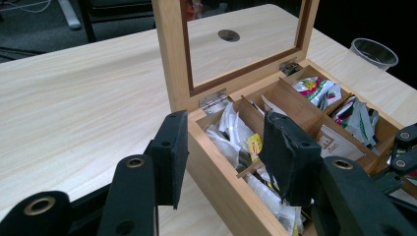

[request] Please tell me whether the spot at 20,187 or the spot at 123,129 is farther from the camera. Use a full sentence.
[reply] Comparing how far the spot at 20,187 and the spot at 123,129 are from the camera, the farther is the spot at 123,129.
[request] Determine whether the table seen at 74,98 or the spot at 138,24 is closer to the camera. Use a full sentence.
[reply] In the comparison between the table seen at 74,98 and the spot at 138,24, the closer to the camera is the table seen at 74,98.
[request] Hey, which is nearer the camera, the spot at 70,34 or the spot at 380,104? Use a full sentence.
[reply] Comparing how far the spot at 70,34 and the spot at 380,104 are from the camera, the nearer is the spot at 380,104.
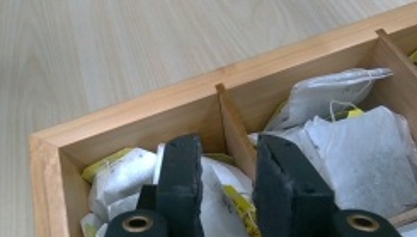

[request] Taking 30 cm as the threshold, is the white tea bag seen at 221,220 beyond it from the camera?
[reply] nope
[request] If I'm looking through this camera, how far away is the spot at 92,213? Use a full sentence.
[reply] The spot at 92,213 appears at a camera distance of 14.6 cm.
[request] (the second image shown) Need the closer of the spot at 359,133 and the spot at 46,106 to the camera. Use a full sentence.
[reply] For the spot at 359,133 versus the spot at 46,106, closer to the camera is the spot at 359,133.
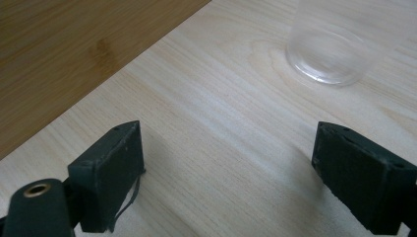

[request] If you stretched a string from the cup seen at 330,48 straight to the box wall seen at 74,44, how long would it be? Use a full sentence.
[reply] The distance separating the cup seen at 330,48 and the box wall seen at 74,44 is roughly 12.5 cm.
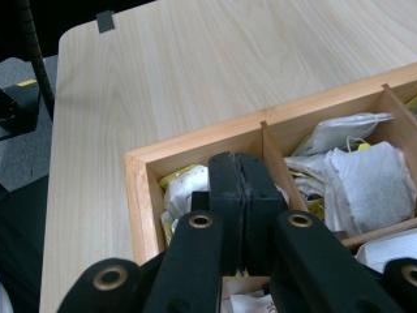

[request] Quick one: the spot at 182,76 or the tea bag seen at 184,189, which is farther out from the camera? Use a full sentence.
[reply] Seen from the camera, of the tea bag seen at 184,189 and the spot at 182,76 the further one is the spot at 182,76.
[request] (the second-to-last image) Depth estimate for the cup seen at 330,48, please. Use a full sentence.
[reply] The cup seen at 330,48 lies at roughly 10.7 cm from the camera.
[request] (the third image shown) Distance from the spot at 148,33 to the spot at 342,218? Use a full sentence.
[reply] The straight-line distance between the spot at 342,218 and the spot at 148,33 is 13.9 cm.
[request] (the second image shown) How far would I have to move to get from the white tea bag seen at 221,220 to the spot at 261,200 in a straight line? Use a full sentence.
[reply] Measured point to point, the white tea bag seen at 221,220 and the spot at 261,200 are 1.9 cm apart.
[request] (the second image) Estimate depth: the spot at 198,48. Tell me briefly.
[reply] The camera depth at the spot at 198,48 is 26.7 cm.
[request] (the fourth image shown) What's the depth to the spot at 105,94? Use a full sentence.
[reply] The estimated depth of the spot at 105,94 from the camera is 30.0 cm.
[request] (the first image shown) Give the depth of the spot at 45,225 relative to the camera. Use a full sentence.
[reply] The distance between the lens and the spot at 45,225 is 4.9 cm.
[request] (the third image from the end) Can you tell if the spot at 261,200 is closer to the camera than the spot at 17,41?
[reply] yep
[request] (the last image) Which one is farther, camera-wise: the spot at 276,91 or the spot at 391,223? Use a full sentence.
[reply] Of the spot at 276,91 and the spot at 391,223, the more remote from the camera is the spot at 276,91.
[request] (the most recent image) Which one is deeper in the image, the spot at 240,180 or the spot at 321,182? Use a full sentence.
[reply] From the camera's viewpoint, the farther of the spot at 321,182 and the spot at 240,180 is the spot at 321,182.
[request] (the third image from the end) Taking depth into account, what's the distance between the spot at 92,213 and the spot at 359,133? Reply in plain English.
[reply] Straight-line distance, the spot at 92,213 to the spot at 359,133: 10.6 cm.
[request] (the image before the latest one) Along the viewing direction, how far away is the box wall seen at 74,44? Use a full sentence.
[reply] The distance between the lens and the box wall seen at 74,44 is 10.0 cm.
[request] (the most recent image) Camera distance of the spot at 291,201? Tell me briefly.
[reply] The spot at 291,201 is at a depth of 13.5 cm.
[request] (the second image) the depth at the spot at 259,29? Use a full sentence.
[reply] From where the picture was taken, the spot at 259,29 is about 27.0 cm away.
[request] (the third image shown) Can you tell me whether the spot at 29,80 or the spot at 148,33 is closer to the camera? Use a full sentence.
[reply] The spot at 29,80 and the spot at 148,33 differ in depth, and the closer of them is the spot at 29,80.
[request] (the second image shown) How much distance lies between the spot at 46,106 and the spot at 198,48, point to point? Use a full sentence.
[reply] The distance separating the spot at 46,106 and the spot at 198,48 is roughly 11.4 cm.
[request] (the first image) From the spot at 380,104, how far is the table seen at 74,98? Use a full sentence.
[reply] Between the spot at 380,104 and the table seen at 74,98, the distance is 52.2 cm.
